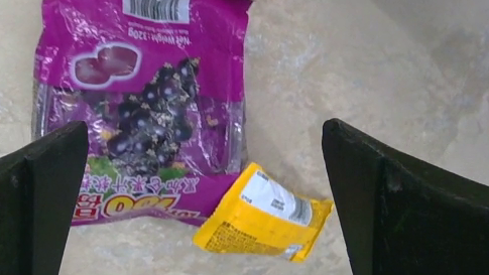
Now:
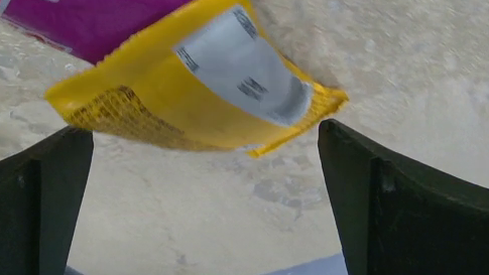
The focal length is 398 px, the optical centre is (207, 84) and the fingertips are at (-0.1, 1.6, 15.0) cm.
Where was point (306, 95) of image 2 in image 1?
[307, 204]
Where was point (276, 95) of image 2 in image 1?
[290, 205]
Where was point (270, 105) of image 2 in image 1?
[289, 211]
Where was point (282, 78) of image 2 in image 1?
[289, 196]
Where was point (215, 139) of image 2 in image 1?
[272, 240]
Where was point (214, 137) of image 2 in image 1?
[271, 238]
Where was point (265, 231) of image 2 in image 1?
out of view
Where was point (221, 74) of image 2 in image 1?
[262, 200]
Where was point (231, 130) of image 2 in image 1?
[277, 231]
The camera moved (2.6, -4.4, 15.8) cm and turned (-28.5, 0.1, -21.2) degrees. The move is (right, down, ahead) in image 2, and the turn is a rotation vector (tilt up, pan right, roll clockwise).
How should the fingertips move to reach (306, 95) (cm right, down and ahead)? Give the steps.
In image 1: (307, 204)
Lens distortion: small
Without the rotation = (307, 204) rotated by (28.5, -0.1, 21.2) degrees = (290, 33)
Disparity in y = 33 - 95 = -62 px
Pixels from centre = 33 - 84 = -51 px
Depth = (focal length * move down - pixels from centre * move ahead) / disparity = (398 * (-4.4) - (-51) * 15.8) / (-62) = (-1751.2 - (-805.8)) / (-62) = -945.4 / (-62) = 15.2 cm
Right of the camera = (x - centre x) * depth / focal length = (306 - 207) * 15.2 / 398 = 3.8 cm
Down from the camera = (y - centre y) * depth / focal length = (95 - 84) * 15.2 / 398 = 0.4 cm
From the fingertips = (right, down, depth) - fingertips = (3.8, 0.4, 15.2) - (-0.1, 1.6, 15.0) = (3.9, -1.2, 0.2) cm
Between the fingers? maybe
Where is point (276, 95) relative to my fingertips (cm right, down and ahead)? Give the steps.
In image 1: (290, 205)
Lens distortion: small
Without the rotation = (290, 205) rotated by (28.5, -0.1, 21.2) degrees = (275, 28)
Disparity in y = 28 - 95 = -67 px
Pixels from centre = 28 - 84 = -56 px
Depth = (focal length * move down - pixels from centre * move ahead) / disparity = (398 * (-4.4) - (-56) * 15.8) / (-67) = (-1751.2 - (-884.8)) / (-67) = -866.4 / (-67) = 12.9 cm
Right of the camera = (x - centre x) * depth / focal length = (276 - 207) * 12.9 / 398 = 2.2 cm
Down from the camera = (y - centre y) * depth / focal length = (95 - 84) * 12.9 / 398 = 0.4 cm
From the fingertips = (right, down, depth) - fingertips = (2.2, 0.4, 12.9) - (-0.1, 1.6, 15.0) = (2.3, -1.2, -2.1) cm
Between the fingers? no
